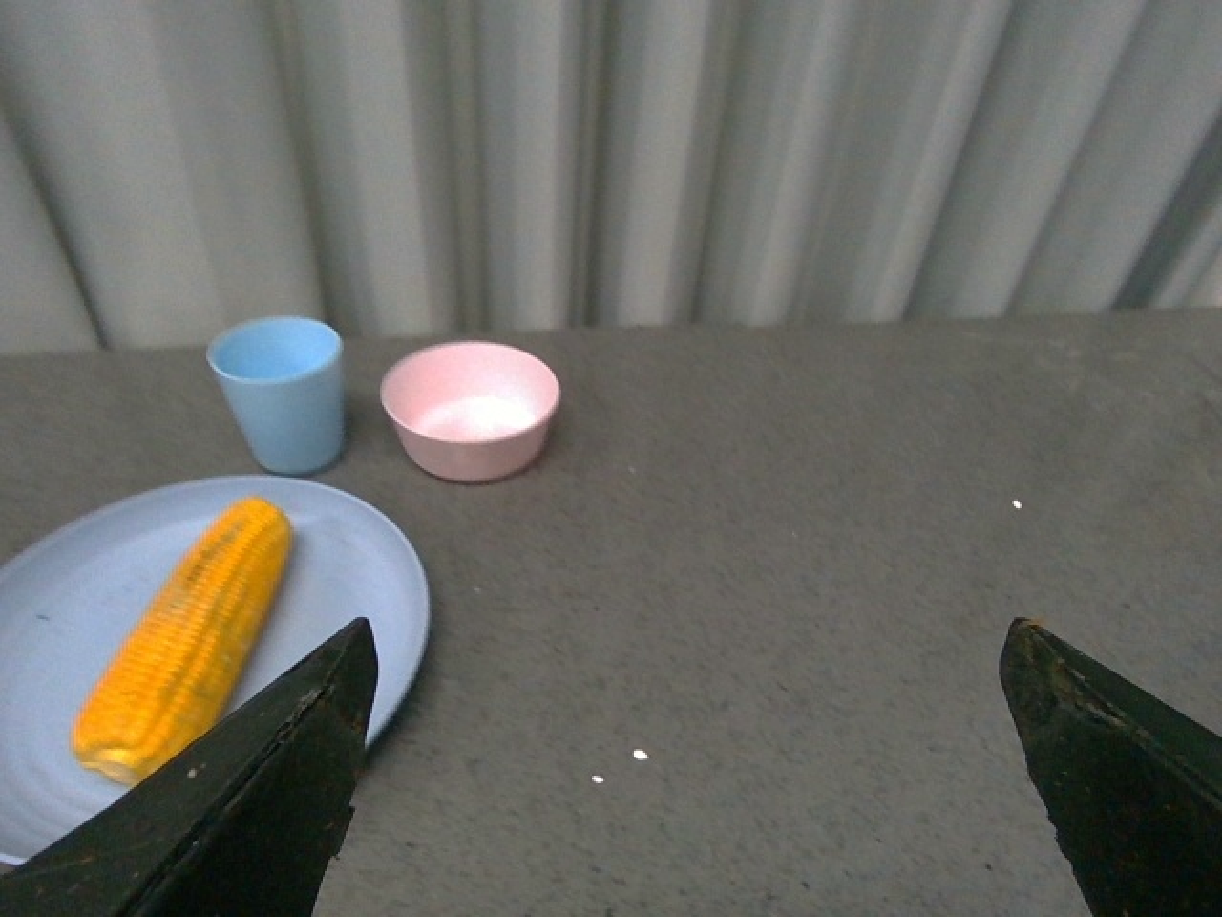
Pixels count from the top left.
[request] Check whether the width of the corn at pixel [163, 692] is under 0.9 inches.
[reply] nope
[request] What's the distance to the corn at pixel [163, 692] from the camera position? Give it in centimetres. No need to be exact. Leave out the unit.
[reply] 32
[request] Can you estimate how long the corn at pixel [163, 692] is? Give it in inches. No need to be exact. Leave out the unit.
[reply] 6
